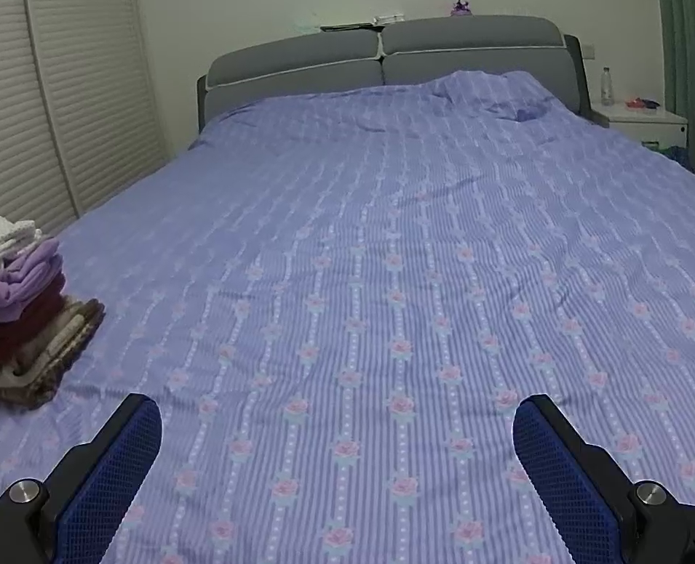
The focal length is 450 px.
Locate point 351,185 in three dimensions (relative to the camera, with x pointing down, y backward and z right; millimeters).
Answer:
(-190, -874, 9)

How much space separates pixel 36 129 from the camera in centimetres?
152.9

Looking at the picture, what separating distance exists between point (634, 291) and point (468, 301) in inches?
7.99

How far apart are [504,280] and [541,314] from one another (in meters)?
0.075

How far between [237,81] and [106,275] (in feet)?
5.399

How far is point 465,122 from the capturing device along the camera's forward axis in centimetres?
122.9

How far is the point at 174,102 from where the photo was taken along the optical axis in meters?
2.371

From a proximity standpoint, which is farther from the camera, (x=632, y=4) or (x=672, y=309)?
(x=632, y=4)

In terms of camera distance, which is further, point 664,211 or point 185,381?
point 664,211

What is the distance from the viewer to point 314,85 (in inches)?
75.41

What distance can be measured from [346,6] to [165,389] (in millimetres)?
2161

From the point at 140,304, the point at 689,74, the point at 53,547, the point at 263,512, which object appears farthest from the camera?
the point at 689,74

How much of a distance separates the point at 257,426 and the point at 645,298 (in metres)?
0.433

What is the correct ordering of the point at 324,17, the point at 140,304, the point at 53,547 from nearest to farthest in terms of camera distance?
the point at 53,547 → the point at 140,304 → the point at 324,17

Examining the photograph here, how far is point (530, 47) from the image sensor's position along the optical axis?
1.693 meters

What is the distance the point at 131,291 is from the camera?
2.051ft

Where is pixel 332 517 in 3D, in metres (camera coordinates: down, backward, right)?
(0.171, -0.294, -0.010)

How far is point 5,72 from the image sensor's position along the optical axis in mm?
1296

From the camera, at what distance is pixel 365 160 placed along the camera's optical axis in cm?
103.5

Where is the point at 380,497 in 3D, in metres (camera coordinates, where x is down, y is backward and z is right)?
(0.159, -0.303, 0.025)

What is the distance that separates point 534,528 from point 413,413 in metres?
0.145

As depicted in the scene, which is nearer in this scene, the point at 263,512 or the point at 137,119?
the point at 263,512

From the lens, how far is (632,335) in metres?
0.395
